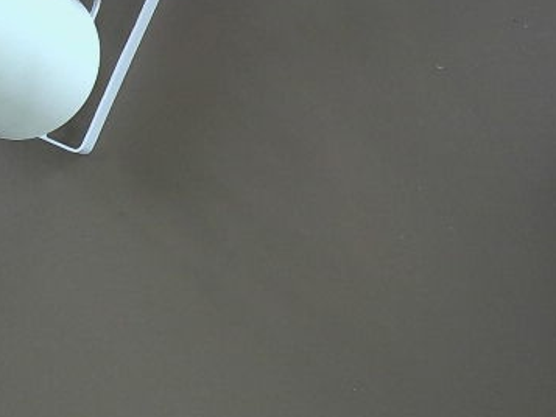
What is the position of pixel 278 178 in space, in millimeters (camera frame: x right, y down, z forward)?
(0, -17, 402)

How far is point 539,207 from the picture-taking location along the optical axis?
388 millimetres

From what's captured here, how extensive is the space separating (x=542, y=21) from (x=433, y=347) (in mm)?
188

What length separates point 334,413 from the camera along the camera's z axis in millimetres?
395

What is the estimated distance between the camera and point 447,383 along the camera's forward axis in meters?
0.389

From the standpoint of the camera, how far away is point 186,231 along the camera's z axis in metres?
0.406

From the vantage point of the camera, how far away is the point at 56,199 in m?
0.413

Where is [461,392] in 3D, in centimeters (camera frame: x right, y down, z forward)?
(9.8, 9.8, 38.8)

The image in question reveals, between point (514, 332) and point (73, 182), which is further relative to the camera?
point (73, 182)

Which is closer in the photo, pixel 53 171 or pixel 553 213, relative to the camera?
pixel 553 213

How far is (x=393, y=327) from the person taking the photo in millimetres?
393

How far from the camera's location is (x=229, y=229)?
403 millimetres

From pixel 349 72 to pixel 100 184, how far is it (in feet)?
0.504

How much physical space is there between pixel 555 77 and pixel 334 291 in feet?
0.550

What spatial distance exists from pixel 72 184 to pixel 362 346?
185 millimetres

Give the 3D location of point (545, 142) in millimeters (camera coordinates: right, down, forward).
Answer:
(145, -36, 388)

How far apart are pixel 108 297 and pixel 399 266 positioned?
0.533ft

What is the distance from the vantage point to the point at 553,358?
38.4cm

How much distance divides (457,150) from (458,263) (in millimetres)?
62

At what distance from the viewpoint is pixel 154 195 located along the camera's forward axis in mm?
408
